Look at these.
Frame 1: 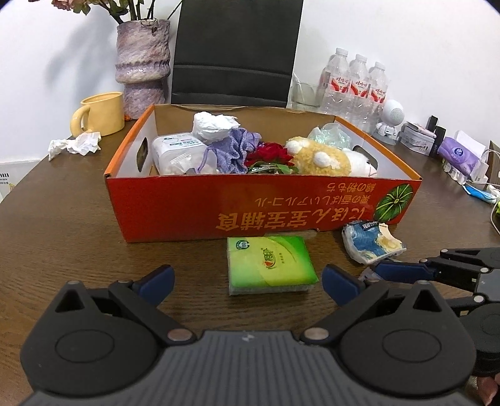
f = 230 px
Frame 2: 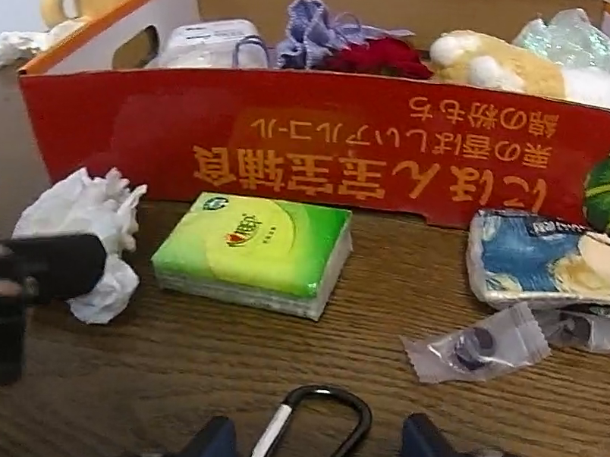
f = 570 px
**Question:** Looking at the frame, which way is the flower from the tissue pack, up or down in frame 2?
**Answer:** up

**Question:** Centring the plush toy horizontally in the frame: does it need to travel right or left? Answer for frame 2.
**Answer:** left

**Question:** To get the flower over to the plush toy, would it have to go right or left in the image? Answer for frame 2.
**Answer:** right

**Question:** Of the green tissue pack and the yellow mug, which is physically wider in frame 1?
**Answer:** the yellow mug

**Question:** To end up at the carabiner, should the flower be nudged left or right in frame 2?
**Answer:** left

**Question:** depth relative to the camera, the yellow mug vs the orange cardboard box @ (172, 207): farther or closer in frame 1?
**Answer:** farther

